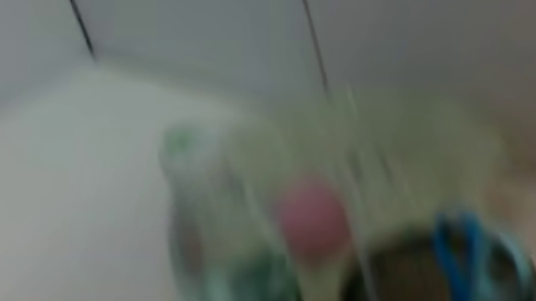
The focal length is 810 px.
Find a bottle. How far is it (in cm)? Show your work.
Position in the image: (235, 278)
Endpoints: (175, 279), (278, 234)
Span in the image = sqrt((278 - 175)^2 + (279 - 234)^2) = 112 px
Actual span: about 5.6 cm
Distance from the camera = focal length * actual span / span in the image = 810 * 5.6 / 112 = 40.5 cm
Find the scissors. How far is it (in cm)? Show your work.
Position in the image: (483, 298)
Endpoints: (450, 286), (530, 266)
Span in the image = sqrt((530 - 450)^2 + (286 - 266)^2) = 82 px
Actual span: about 3.4 cm
Distance from the camera = focal length * actual span / span in the image = 810 * 3.4 / 82 = 33.6 cm
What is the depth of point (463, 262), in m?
0.36
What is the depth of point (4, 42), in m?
0.93
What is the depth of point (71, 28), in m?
0.98
